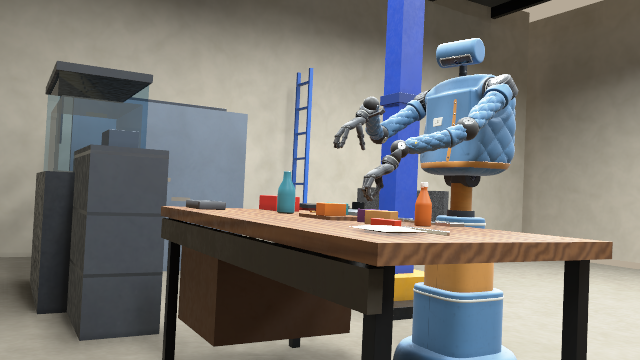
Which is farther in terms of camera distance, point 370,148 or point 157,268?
point 370,148

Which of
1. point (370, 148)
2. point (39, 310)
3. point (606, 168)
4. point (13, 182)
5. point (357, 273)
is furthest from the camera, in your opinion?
point (606, 168)

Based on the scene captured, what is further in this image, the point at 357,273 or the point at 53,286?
the point at 53,286

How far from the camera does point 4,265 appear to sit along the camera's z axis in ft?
18.326

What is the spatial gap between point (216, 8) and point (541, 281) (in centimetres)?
542.0

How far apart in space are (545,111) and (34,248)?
9.438 metres

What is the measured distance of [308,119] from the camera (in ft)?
24.294

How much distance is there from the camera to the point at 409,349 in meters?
2.475

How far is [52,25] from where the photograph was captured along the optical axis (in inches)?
253.17

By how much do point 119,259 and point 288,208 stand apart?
3.976 feet

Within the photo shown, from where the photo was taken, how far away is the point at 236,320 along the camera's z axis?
233.1 cm

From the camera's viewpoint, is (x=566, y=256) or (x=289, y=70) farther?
(x=289, y=70)

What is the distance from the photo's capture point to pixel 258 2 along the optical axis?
25.401 ft

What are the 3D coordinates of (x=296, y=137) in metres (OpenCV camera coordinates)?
(-0.333, -0.603, 7.719)

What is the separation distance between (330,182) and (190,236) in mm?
6039

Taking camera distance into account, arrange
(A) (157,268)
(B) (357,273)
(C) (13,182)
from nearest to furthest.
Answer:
(B) (357,273) < (A) (157,268) < (C) (13,182)

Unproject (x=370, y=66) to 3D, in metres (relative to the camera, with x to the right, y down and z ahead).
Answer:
(0.808, -1.816, 8.708)

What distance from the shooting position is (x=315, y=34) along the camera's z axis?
820.5 cm

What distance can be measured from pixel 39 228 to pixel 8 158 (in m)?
2.866

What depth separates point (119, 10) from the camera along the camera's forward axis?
22.328 feet

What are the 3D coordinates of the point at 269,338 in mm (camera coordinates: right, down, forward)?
(-223, 701, 2408)

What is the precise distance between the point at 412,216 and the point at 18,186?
4594mm

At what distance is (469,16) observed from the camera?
32.110ft
